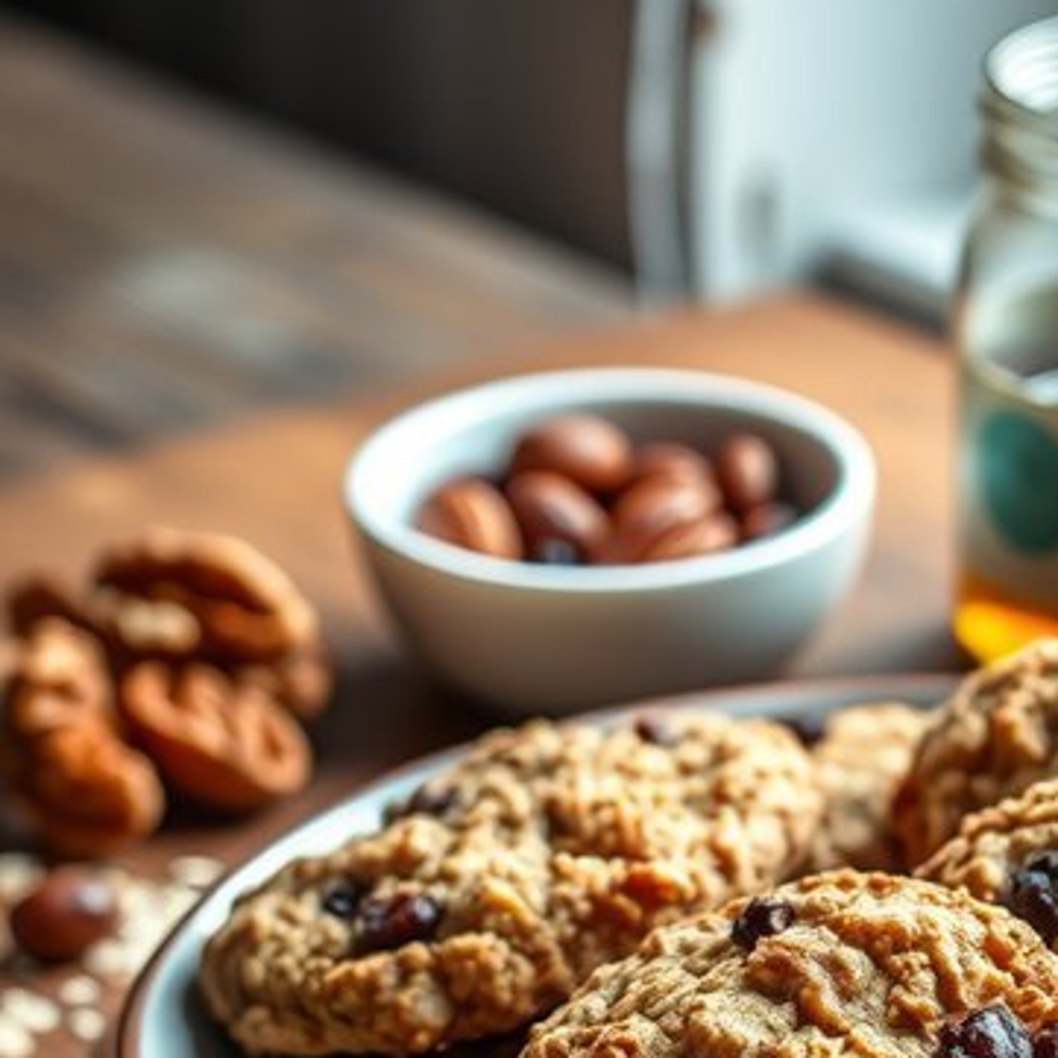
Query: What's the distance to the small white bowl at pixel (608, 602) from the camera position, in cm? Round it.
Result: The camera is 85 centimeters from the small white bowl at pixel (608, 602).
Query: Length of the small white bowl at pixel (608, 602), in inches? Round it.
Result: My estimate is 3 inches.
